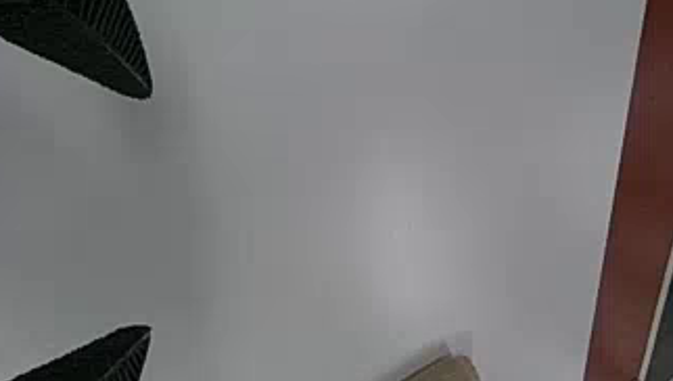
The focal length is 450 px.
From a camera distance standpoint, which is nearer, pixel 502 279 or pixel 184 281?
pixel 184 281

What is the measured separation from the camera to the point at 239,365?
0.291m

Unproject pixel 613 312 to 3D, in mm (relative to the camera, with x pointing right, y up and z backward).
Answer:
(1545, -684, -2502)

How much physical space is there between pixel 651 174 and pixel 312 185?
253.8 cm

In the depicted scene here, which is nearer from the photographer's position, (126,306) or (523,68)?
(126,306)

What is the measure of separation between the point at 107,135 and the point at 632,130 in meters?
2.348

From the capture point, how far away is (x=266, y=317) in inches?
11.50

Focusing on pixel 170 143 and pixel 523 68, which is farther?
pixel 523 68

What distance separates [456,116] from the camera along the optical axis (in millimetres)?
332

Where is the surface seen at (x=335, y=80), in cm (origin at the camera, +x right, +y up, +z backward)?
(-0.1, 6.5, -27.2)

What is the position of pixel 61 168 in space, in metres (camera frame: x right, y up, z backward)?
(-0.128, 0.010, -0.209)

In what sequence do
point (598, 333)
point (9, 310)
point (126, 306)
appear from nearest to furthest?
point (9, 310), point (126, 306), point (598, 333)

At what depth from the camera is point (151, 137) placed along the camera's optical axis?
22.6cm

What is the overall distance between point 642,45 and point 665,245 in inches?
52.06

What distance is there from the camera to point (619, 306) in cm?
252.0

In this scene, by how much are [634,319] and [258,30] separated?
317.1 centimetres

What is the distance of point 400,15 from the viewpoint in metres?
0.283

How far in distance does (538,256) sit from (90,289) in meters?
0.386

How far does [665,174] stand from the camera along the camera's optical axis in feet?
7.726

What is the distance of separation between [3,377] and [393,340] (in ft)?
0.854

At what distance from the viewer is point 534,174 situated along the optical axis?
0.400 metres

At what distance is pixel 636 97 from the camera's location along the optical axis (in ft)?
6.551

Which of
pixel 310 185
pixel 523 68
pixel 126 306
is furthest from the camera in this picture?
pixel 523 68
